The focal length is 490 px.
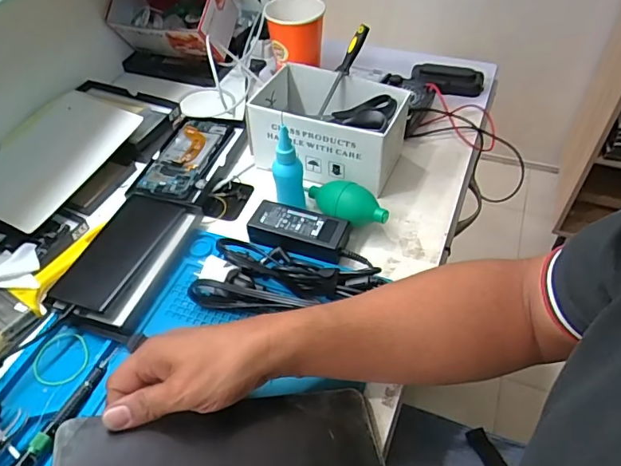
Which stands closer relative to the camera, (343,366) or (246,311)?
(343,366)

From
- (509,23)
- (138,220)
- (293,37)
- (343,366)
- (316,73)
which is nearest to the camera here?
(343,366)

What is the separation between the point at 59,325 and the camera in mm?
480

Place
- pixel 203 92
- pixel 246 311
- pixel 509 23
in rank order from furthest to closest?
pixel 509 23 > pixel 203 92 > pixel 246 311

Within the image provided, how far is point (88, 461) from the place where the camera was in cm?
35.1

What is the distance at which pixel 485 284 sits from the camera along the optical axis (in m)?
0.411

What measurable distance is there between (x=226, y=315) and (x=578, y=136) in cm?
115.8

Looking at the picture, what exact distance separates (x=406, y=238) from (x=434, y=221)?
0.147 ft

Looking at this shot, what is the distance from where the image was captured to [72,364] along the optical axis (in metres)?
0.466

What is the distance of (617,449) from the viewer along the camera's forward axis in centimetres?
26.2

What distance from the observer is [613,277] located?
318 millimetres

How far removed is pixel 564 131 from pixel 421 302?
5.115ft

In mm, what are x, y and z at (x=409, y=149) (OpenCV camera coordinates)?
(133, -113, 664)

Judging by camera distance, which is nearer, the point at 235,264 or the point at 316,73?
the point at 235,264

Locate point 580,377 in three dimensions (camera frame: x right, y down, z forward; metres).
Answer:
(0.175, 0.094, 0.320)

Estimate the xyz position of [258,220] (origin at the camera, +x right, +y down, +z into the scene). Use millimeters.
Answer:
(-58, -14, 548)

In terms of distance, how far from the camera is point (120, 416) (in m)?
0.366

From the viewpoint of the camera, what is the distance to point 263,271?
0.507 meters

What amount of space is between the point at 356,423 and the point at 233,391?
11.6 centimetres

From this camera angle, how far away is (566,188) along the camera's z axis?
1.327 m

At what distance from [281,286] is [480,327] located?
0.206 meters

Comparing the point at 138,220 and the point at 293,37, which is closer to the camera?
the point at 138,220

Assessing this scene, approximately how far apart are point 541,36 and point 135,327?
1.473 meters
